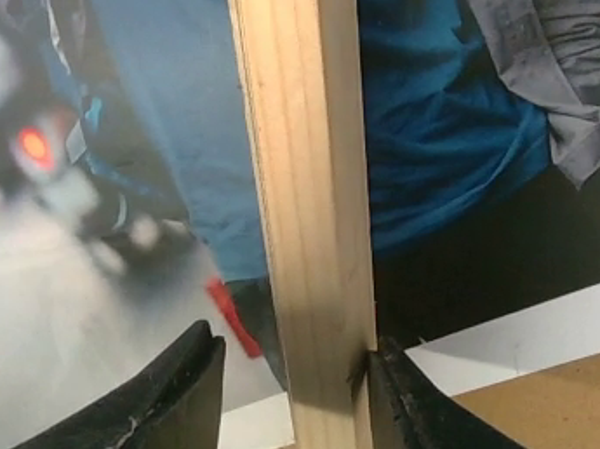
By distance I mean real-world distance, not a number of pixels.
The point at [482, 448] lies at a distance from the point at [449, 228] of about 61 millimeters.
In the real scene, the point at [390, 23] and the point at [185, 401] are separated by 74 millimeters, point to point.
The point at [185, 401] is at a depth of 111 millimeters.
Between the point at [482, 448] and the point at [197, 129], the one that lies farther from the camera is the point at [197, 129].
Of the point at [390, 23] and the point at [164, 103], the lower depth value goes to the point at [390, 23].
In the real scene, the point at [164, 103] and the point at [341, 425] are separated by 79 millimeters, point to point.
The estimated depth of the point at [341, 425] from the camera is 147 millimeters.
